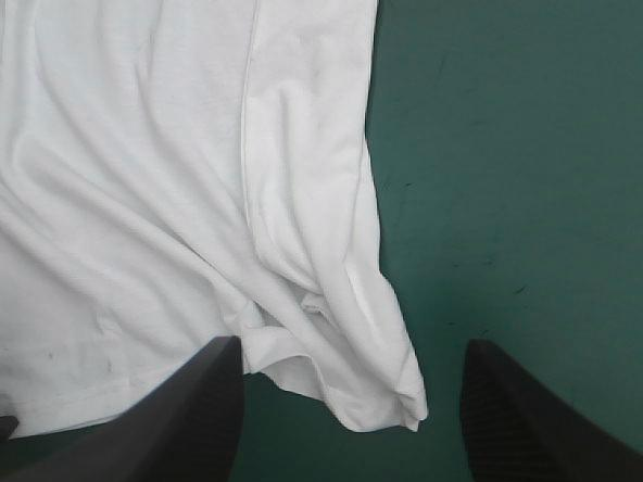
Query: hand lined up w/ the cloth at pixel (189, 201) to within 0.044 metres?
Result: no
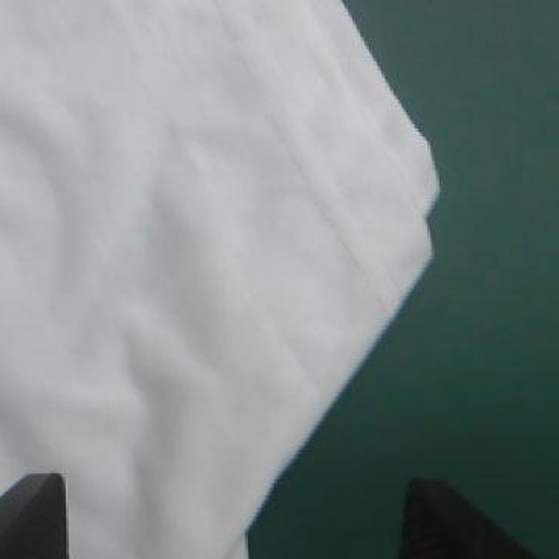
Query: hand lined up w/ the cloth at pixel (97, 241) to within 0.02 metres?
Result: no
